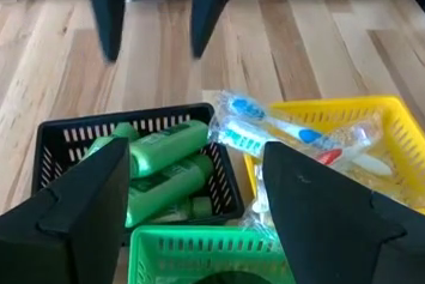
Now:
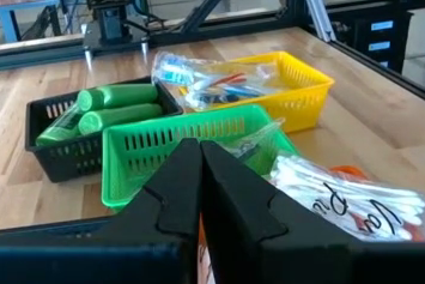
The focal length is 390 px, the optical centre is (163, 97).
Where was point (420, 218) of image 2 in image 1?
out of view
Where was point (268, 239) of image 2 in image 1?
on the gripper
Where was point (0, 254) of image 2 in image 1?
on the gripper
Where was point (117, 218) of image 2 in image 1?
on the gripper
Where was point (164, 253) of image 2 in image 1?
on the gripper
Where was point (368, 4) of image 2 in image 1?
out of view
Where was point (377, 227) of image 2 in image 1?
out of view
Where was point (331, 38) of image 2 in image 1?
out of view
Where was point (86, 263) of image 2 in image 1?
on the gripper
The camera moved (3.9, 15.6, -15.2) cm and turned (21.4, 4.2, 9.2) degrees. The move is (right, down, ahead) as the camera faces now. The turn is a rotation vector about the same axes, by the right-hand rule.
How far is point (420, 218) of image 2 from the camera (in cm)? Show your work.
In image 1: out of view, so can't triangulate
Depth ≈ 21.2 cm
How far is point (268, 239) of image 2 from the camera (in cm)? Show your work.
In image 1: it moves with the camera, so can't triangulate
Depth ≈ 5.8 cm
